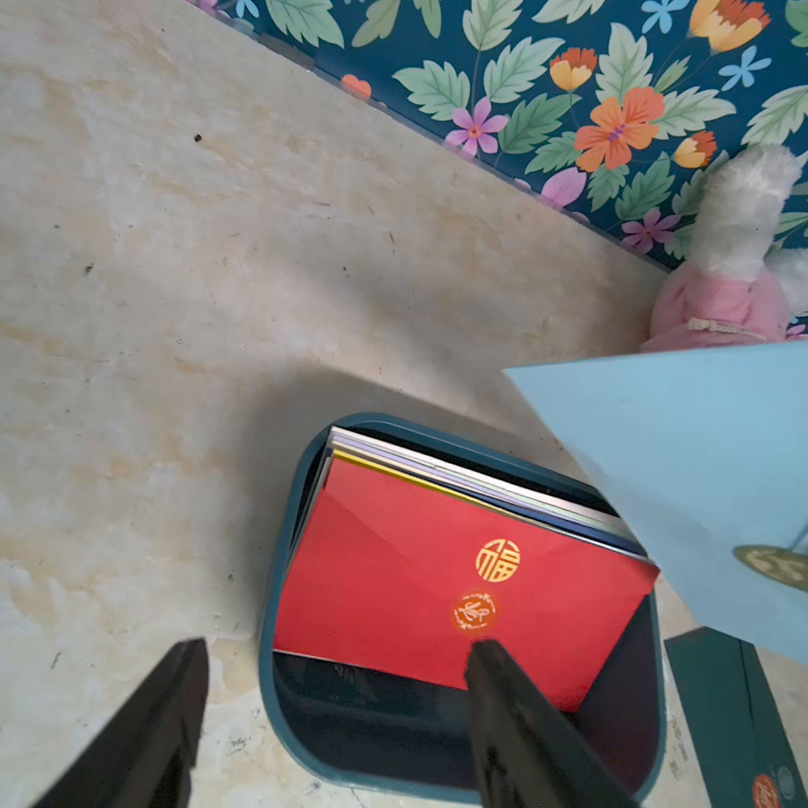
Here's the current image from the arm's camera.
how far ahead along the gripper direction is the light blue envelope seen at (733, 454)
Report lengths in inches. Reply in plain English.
The along-axis distance from the fingertips to the light blue envelope seen at (733, 454) works out to 1.6 inches.
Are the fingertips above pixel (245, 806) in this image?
Yes.
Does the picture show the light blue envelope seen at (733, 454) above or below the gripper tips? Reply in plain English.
In the picture, the light blue envelope seen at (733, 454) is above the gripper tips.
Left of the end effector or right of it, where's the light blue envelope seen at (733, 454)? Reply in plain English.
The side of the gripper that the light blue envelope seen at (733, 454) is on is the right.
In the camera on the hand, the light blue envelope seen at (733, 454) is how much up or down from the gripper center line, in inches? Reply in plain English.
Measured in the wrist cam image, the light blue envelope seen at (733, 454)'s vertical distance from the end effector's aim line is 0.9 inches up.
